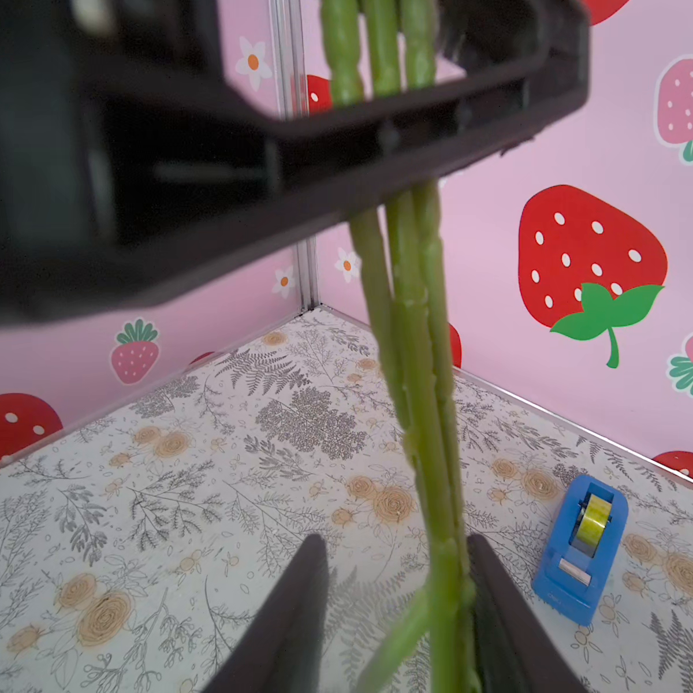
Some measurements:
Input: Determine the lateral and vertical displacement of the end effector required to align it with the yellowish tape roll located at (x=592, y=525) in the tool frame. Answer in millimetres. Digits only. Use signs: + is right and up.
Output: [178, -212]
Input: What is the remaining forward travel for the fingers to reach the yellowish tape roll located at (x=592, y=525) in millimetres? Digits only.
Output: 186
